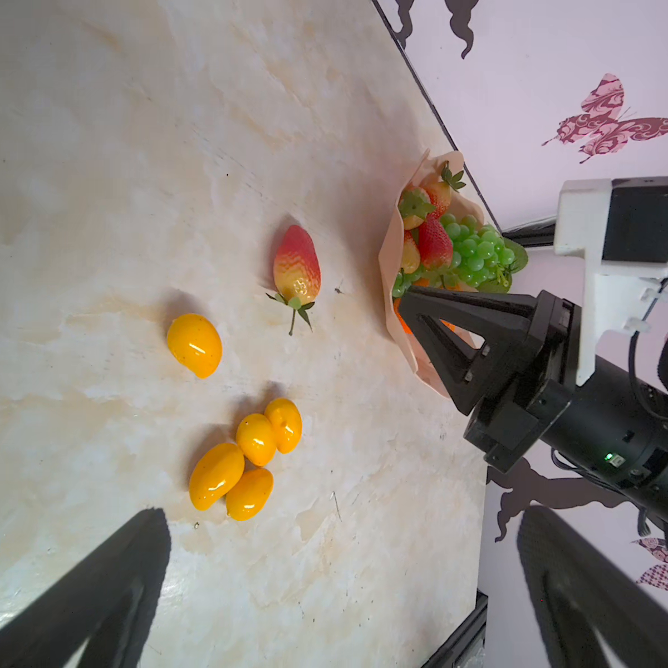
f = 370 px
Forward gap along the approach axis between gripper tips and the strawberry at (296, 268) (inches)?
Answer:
7.7 inches
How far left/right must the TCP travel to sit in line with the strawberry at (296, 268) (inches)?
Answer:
left 1.2 inches
